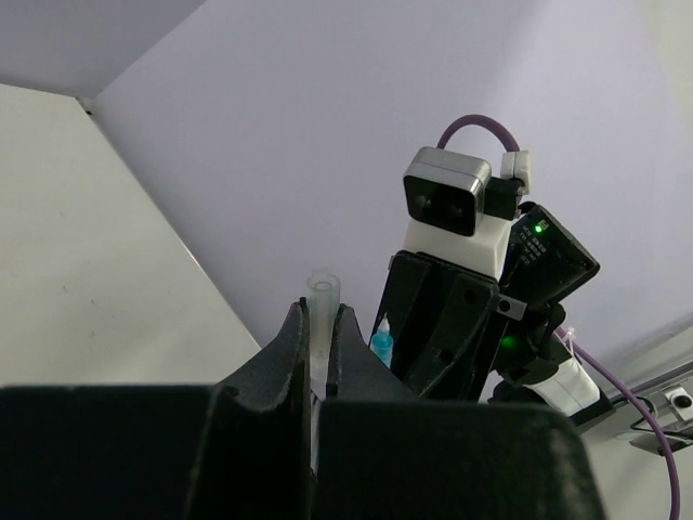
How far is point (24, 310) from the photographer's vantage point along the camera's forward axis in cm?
43.4

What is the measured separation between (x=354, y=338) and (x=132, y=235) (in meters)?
0.647

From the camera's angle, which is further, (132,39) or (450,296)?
(132,39)

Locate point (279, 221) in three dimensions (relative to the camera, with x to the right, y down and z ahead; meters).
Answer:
(-0.124, -0.079, 0.811)

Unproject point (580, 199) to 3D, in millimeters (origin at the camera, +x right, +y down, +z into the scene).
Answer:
(431, -115, 768)

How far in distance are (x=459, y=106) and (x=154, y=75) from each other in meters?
0.552

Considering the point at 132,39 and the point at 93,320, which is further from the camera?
the point at 132,39

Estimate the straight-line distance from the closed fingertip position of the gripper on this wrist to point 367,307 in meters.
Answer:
0.696

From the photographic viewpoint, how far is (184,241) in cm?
83.2

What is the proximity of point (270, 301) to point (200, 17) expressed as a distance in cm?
52.9

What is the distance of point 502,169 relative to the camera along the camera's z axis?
0.229 meters

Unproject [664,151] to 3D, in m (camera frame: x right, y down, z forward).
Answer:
(0.564, -0.197, 0.740)

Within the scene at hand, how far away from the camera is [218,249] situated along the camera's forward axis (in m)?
0.832

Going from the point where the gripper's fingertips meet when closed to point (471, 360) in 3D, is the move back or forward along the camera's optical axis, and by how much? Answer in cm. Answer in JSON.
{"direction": "forward", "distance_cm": 7.6}

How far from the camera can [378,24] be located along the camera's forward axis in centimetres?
71.8

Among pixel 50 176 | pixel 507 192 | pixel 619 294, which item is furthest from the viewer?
pixel 619 294

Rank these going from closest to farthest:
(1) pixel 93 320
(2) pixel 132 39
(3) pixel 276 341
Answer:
(3) pixel 276 341 → (1) pixel 93 320 → (2) pixel 132 39

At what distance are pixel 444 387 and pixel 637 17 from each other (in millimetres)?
791

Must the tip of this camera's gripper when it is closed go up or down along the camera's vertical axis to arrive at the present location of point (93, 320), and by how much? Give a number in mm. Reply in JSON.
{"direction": "down", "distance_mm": 51}

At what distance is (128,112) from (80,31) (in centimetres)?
18.1

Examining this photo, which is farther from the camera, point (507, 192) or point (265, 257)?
point (265, 257)

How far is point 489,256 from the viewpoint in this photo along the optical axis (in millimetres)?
235

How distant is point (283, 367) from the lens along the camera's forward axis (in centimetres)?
8.9

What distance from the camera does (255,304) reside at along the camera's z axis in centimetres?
85.5

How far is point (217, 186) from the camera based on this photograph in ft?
2.634

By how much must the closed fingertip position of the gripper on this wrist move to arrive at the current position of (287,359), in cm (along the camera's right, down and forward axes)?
(-0.7, 0.4, -5.6)

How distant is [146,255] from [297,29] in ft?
1.503
